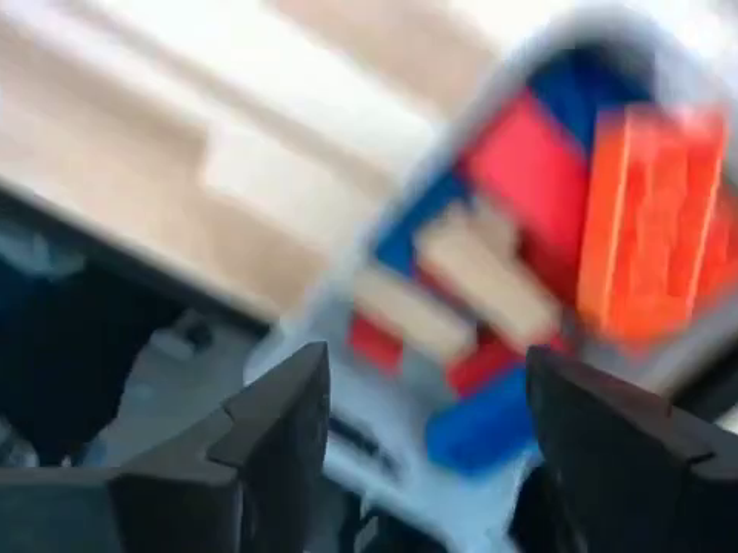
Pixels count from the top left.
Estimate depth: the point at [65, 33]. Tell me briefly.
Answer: I'd say 22.7cm.
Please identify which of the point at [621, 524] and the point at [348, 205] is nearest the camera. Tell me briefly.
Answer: The point at [621, 524].
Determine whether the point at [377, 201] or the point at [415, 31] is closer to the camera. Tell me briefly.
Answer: I'd say the point at [415, 31].
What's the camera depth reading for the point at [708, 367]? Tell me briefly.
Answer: The camera is 25.4cm from the point at [708, 367].
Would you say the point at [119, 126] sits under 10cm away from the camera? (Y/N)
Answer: N.
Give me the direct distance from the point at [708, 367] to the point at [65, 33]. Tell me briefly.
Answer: It comes to 35.2cm.
